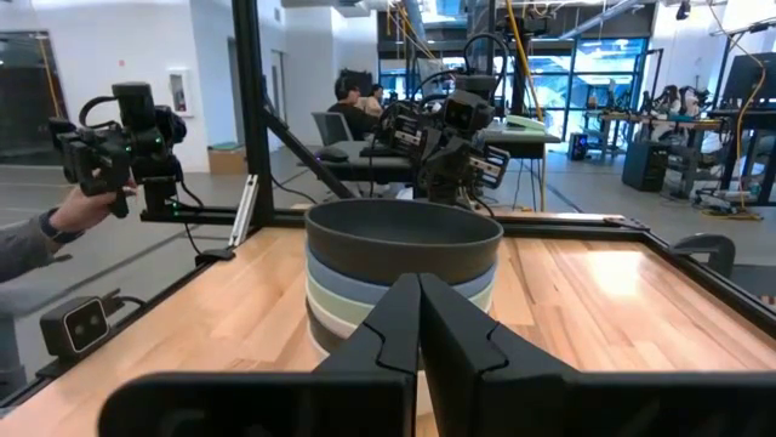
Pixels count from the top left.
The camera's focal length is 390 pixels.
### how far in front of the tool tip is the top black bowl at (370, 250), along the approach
13.3 cm.

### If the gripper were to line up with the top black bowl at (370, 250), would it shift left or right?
Left.

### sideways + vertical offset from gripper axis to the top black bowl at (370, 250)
2.0 cm left, 5.0 cm down.

